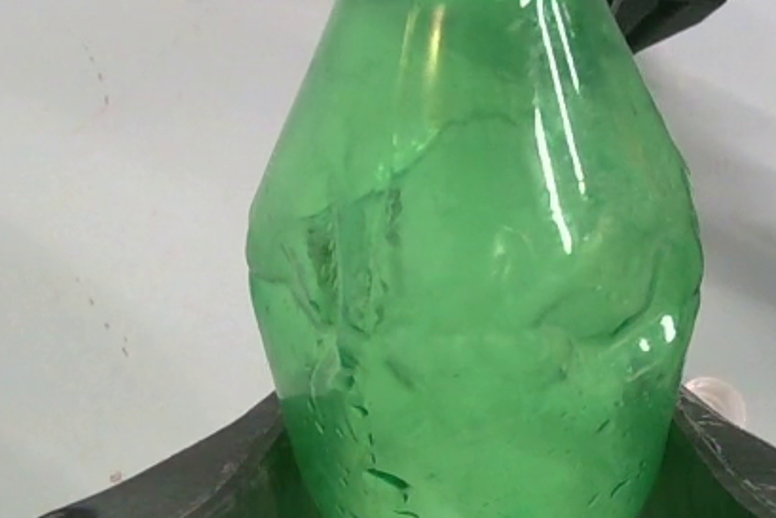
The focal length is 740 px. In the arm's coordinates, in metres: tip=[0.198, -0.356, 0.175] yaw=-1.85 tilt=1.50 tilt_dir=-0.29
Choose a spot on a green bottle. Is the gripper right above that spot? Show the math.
Green bottle: at (475, 245)
Where the gripper would land: (486, 382)
Error right in the picture ~ -0.008 m
Error up in the picture ~ -0.021 m, ignoring height (the point only appears above the landing spot because of the viewpoint)
Picture right, in the arm's axes = (cos(yaw), sin(yaw)) = (cos(-1.85), sin(-1.85)) = (-0.276, -0.961)
Picture up, in the arm's axes = (-sin(yaw), cos(yaw)) = (0.961, -0.276)
Move = error right * picture right + error up * picture up = -0.008 * (-0.276, -0.961) + (-0.021) * (0.961, -0.276) = (-0.018, 0.013) m
Goal = tip + move = (0.198, -0.356) + (-0.018, 0.013) = (0.180, -0.343) m
Length of the move = sqrt((-0.018)**2 + 0.013**2) = 0.022 m
Lined up (within 0.02 m)? 0.022 >= 0.02, so no
